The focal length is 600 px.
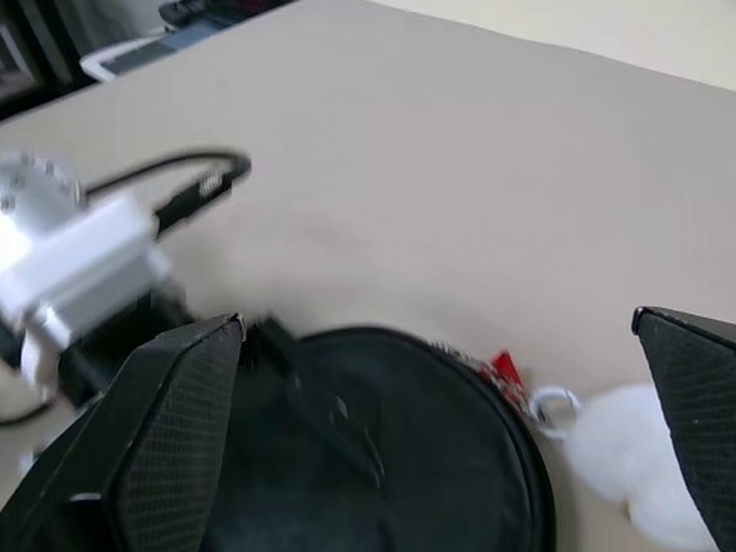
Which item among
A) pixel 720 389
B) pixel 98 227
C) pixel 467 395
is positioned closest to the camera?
pixel 720 389

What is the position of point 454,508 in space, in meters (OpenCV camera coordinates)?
(0.032, 0.085, 0.218)

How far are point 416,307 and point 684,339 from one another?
0.226 metres

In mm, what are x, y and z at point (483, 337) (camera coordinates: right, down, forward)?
(57, 30, 293)

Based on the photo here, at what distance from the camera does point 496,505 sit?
0.215m

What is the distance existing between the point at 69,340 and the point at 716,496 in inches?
6.54

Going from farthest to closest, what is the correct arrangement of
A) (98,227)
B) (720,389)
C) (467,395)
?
1. (467,395)
2. (98,227)
3. (720,389)

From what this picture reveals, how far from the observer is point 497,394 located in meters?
0.246

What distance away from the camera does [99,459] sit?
2.44 inches

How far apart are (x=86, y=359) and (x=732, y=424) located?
7.42 inches

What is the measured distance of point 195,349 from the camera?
8.2 cm

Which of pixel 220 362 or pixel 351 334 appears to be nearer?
pixel 220 362

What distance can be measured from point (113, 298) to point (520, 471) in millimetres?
153

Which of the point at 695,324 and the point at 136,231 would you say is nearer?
the point at 695,324

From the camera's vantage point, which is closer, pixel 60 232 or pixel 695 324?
pixel 695 324

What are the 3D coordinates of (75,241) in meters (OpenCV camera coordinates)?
(-0.085, -0.010, 0.174)

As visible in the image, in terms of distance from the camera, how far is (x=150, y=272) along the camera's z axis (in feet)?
0.607

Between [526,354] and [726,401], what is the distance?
0.683 ft

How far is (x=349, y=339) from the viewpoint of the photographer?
279 mm

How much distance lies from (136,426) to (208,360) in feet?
0.071

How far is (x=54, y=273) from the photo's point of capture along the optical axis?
0.170m

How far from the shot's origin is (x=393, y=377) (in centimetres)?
26.2

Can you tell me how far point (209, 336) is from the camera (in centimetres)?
8.8
